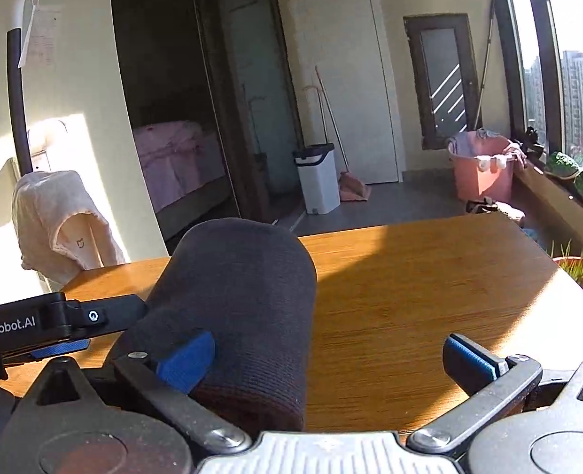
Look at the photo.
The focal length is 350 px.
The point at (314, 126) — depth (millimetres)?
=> about 2354 millimetres
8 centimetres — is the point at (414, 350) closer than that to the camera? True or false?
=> false
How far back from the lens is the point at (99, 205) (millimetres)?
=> about 804 millimetres
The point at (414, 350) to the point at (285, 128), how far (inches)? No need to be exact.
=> about 90 inches
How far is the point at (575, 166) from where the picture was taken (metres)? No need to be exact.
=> about 1.13 metres
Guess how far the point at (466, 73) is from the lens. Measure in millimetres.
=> about 1960 millimetres
